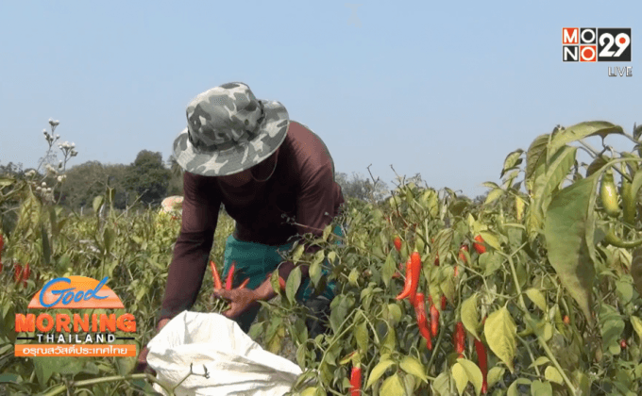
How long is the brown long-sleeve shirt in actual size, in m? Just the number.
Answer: 0.69
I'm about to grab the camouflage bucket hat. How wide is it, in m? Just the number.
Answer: 0.32
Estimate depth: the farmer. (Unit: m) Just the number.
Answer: 2.98
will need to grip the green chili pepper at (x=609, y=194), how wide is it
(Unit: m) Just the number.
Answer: 0.03
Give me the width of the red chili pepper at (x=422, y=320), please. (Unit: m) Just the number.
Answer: 0.02
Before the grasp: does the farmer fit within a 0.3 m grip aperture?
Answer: No
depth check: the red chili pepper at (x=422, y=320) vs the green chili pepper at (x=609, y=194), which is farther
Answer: red chili pepper
